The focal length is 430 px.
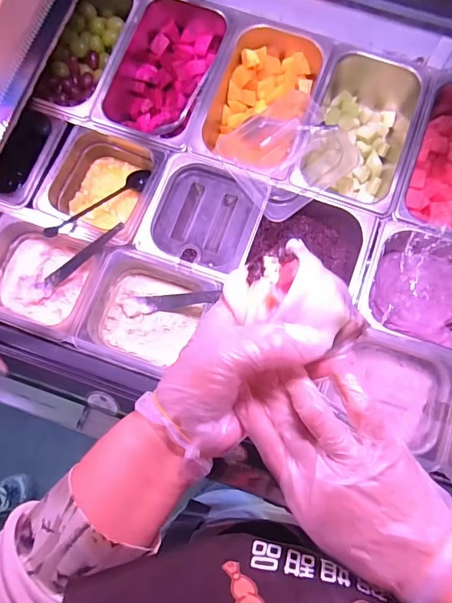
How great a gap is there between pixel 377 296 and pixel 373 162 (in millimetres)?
229

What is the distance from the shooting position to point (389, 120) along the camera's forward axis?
2.424 feet

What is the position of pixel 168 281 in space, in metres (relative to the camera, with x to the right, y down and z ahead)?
(-0.088, -0.030, 0.656)

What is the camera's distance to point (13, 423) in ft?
5.101

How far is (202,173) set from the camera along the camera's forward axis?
0.659m

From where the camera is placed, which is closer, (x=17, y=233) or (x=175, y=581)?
(x=175, y=581)

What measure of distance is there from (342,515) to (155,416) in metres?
0.130

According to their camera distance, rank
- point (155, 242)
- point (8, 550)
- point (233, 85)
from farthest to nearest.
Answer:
point (233, 85) → point (155, 242) → point (8, 550)

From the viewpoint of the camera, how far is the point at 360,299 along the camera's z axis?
0.600m

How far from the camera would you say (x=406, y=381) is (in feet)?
1.925

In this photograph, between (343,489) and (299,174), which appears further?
(299,174)

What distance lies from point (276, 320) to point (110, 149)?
57.2cm

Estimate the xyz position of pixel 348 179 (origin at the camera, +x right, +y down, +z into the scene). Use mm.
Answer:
(200, -199, 698)

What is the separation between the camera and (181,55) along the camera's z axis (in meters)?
0.761

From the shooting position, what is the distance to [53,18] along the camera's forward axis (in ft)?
1.804

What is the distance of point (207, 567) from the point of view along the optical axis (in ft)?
0.907

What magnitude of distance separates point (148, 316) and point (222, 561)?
40.8cm

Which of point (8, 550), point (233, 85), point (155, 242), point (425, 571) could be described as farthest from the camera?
point (233, 85)

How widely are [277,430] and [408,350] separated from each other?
1.213 ft

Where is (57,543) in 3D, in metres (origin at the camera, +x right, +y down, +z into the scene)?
(-0.104, 0.150, 0.262)

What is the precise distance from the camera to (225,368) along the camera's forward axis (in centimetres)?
26.1

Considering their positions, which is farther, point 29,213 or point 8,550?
point 29,213

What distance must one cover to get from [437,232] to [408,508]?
1.527 feet
